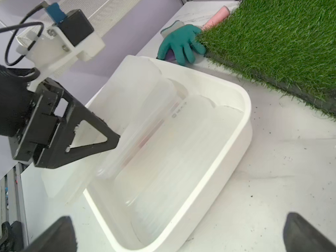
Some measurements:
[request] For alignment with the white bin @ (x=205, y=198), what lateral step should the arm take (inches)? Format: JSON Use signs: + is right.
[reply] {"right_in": 1.3}
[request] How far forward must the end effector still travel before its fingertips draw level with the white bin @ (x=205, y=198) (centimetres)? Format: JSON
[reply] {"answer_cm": 12.6}
